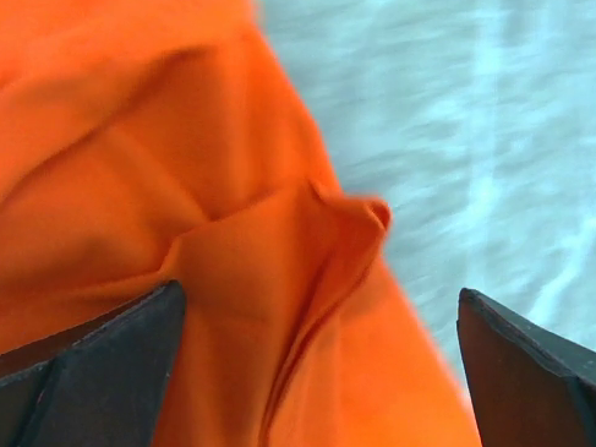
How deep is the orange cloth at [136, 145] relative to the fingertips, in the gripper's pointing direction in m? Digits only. 0.028
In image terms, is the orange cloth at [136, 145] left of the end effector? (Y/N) Y
